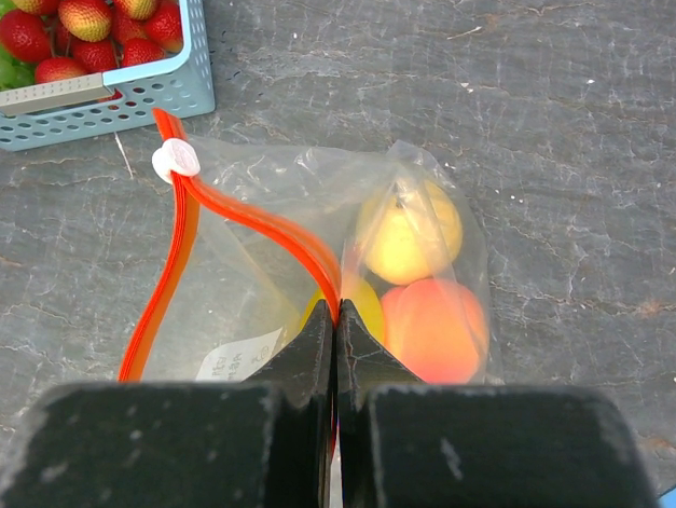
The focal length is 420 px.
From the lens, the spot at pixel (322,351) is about 0.10 meters away.
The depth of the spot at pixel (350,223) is 0.35 meters.
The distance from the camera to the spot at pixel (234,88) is 0.38 meters.
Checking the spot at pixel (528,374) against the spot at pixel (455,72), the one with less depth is the spot at pixel (528,374).
